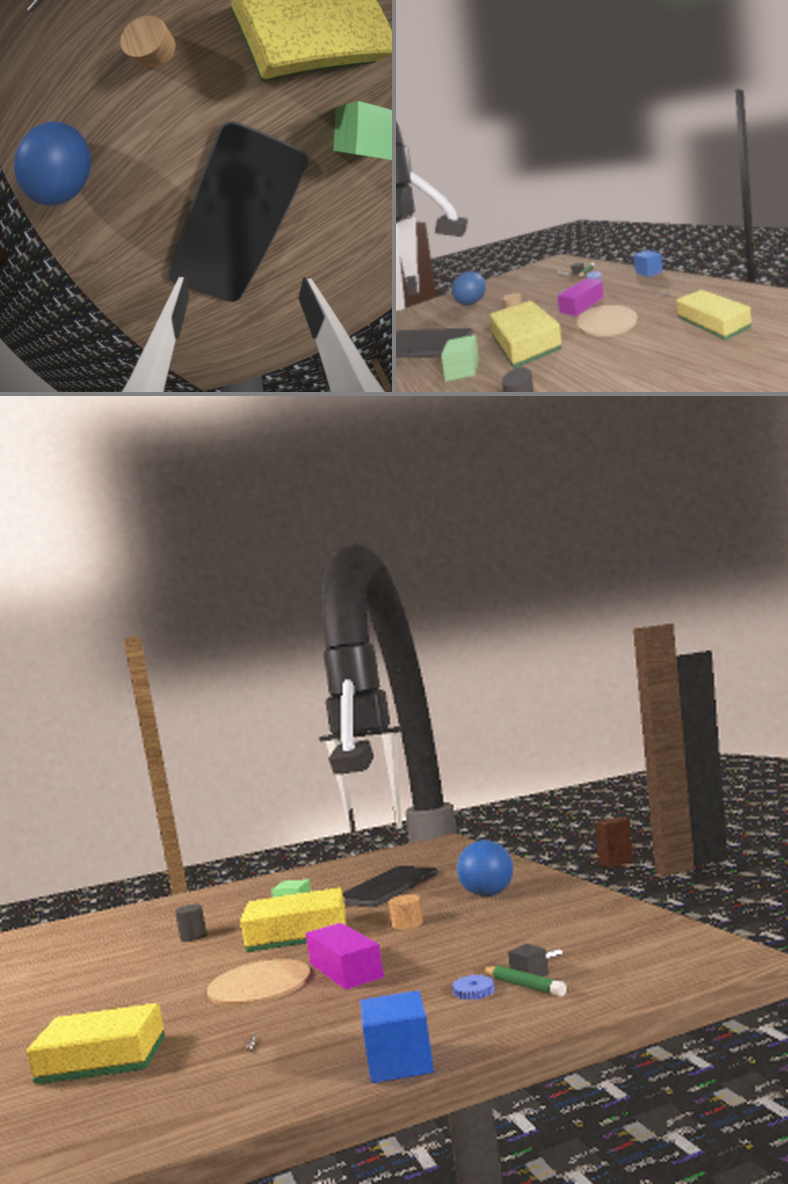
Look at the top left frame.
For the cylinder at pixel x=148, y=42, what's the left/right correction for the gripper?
Left: 64 mm

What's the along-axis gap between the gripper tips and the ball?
Approximately 21 mm

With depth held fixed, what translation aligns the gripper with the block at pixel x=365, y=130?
Right: 82 mm / up: 86 mm

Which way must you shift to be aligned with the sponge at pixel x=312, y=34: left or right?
Right

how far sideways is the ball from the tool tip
Left: 124 mm

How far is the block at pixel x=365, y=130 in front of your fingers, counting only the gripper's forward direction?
Approximately 40 mm

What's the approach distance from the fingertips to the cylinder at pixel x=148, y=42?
Approximately 49 mm

